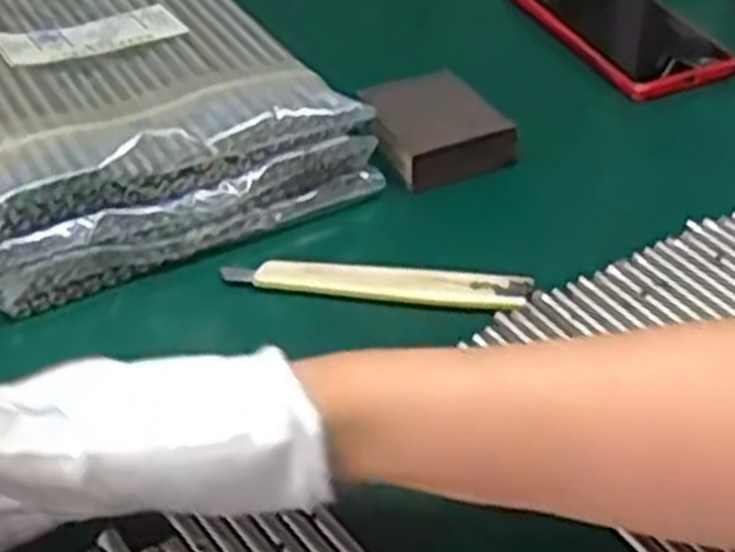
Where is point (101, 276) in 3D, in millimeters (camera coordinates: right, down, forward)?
(-121, 0, 473)

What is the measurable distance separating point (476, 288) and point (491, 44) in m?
0.42

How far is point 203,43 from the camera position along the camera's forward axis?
538mm

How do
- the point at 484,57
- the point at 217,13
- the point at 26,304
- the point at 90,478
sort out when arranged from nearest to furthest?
the point at 90,478 < the point at 26,304 < the point at 217,13 < the point at 484,57

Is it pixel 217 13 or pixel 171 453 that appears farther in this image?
pixel 217 13

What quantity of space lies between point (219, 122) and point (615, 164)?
0.32 metres

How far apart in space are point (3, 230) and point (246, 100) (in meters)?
0.13

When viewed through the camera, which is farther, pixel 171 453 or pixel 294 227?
pixel 294 227

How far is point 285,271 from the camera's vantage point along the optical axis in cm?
47.2

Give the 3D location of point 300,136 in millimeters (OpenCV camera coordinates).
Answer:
(-31, -65, 484)

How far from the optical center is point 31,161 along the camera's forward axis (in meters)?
0.45

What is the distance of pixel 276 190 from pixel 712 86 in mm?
291

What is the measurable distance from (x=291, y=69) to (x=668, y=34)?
325 mm

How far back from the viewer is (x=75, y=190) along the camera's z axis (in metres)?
0.44

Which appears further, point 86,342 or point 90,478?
point 86,342

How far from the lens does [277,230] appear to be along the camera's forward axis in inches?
19.96

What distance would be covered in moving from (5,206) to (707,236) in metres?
0.32

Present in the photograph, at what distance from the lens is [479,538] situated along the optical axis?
1.256 ft

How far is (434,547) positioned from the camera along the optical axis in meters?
0.38

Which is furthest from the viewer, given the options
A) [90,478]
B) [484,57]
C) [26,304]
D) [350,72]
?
[350,72]

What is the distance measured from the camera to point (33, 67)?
512 mm

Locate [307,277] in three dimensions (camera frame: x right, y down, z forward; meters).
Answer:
(-0.027, 0.001, 0.470)

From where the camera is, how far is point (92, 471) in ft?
0.92
